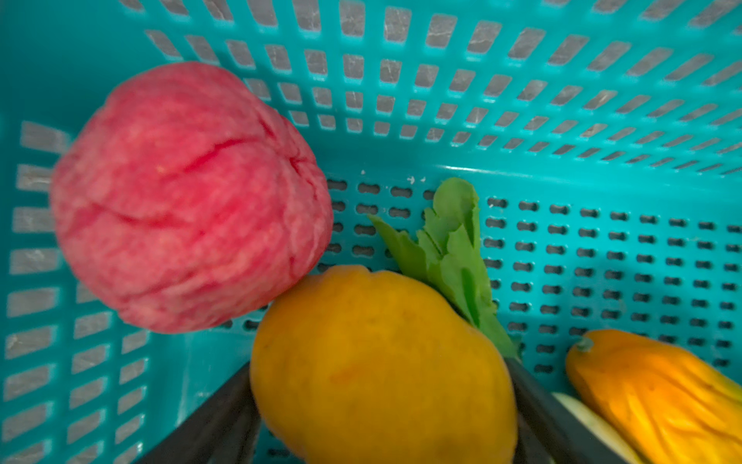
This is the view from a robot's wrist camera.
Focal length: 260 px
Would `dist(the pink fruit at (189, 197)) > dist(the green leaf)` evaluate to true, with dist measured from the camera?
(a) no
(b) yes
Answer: a
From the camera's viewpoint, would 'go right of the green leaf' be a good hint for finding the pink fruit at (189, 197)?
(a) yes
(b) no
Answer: b
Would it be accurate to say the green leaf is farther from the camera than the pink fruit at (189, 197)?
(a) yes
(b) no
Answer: a
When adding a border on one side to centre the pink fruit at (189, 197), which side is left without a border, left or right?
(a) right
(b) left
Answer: a
